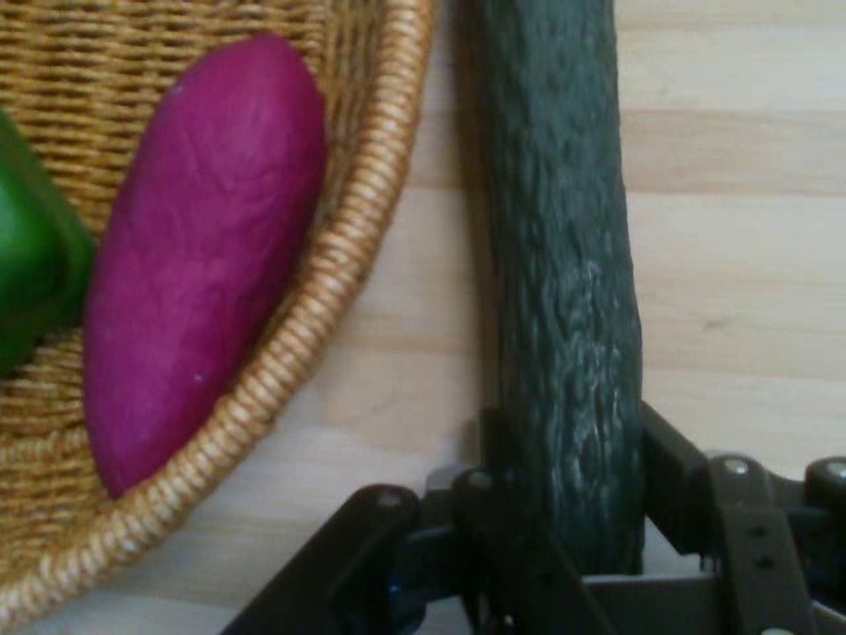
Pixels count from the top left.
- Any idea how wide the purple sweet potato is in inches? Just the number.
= 1.7
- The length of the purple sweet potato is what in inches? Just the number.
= 4.4
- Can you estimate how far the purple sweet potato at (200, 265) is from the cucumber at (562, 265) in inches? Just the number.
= 3.2
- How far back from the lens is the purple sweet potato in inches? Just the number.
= 7.3
